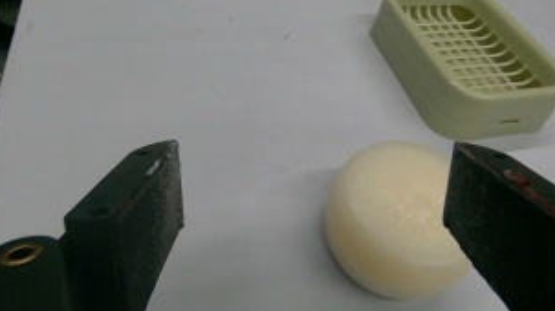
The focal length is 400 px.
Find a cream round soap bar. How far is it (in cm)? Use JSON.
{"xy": [396, 249], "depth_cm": 14.9}
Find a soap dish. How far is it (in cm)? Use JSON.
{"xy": [455, 30], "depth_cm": 28.5}
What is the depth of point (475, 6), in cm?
29.3
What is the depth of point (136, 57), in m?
0.253
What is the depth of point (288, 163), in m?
0.213
